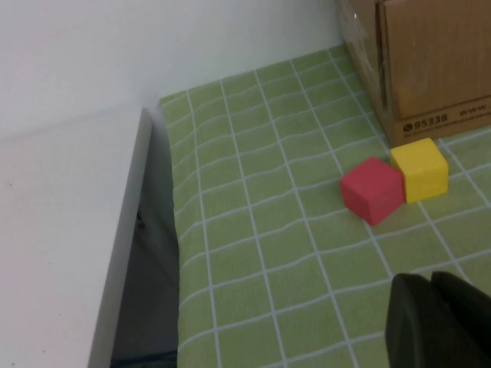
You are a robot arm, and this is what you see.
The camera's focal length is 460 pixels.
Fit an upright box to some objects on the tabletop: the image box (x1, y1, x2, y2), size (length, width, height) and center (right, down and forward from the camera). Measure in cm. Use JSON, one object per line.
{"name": "red cube", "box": [341, 157, 404, 225], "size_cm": [4.4, 3.8, 3.9], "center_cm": [11.8, 1.0, 43.1]}
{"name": "yellow cube", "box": [390, 138, 449, 203], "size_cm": [4.1, 3.6, 3.9], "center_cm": [16.0, -0.9, 43.4]}

